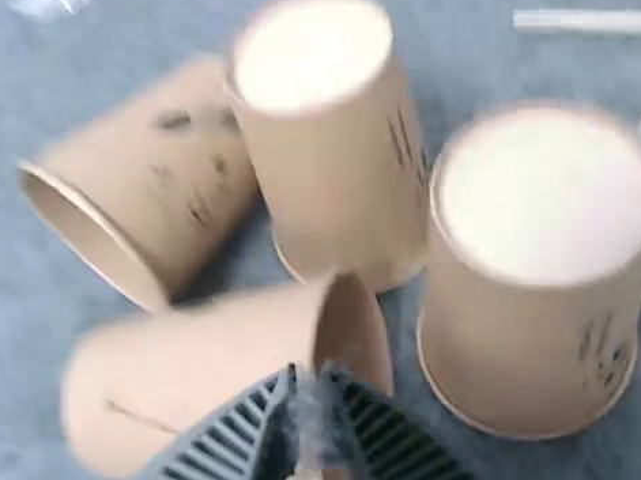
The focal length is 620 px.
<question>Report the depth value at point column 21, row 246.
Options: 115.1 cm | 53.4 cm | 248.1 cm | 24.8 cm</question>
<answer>24.8 cm</answer>
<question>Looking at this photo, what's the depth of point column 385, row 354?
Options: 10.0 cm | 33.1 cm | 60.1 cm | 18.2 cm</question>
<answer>18.2 cm</answer>
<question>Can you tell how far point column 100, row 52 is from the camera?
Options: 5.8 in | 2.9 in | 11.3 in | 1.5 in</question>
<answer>11.3 in</answer>
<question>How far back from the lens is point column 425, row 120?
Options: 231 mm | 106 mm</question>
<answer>231 mm</answer>
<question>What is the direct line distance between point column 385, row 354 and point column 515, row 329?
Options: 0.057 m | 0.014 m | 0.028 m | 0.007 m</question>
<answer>0.057 m</answer>
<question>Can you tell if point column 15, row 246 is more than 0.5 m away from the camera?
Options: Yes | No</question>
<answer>No</answer>
